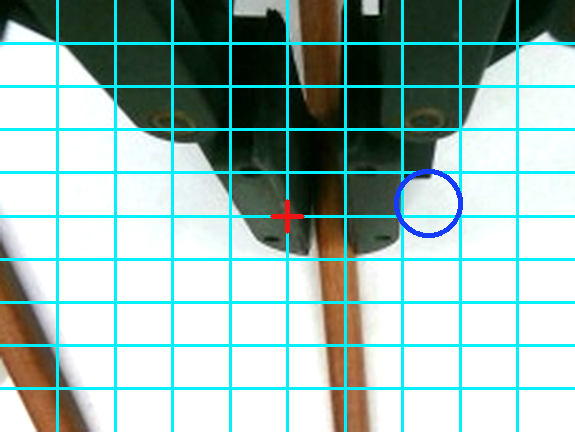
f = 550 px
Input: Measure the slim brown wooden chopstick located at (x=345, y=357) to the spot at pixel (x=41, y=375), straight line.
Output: 6.0 centimeters
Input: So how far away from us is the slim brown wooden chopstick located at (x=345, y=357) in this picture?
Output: 10.2 centimeters
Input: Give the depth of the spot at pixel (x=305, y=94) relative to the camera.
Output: 9.6 centimeters
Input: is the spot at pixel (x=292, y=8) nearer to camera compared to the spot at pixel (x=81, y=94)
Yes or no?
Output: yes
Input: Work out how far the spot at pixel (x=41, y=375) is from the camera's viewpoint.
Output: 11.4 centimeters
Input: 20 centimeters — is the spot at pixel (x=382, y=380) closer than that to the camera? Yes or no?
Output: yes
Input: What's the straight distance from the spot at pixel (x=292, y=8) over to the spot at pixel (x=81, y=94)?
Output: 4.9 centimeters
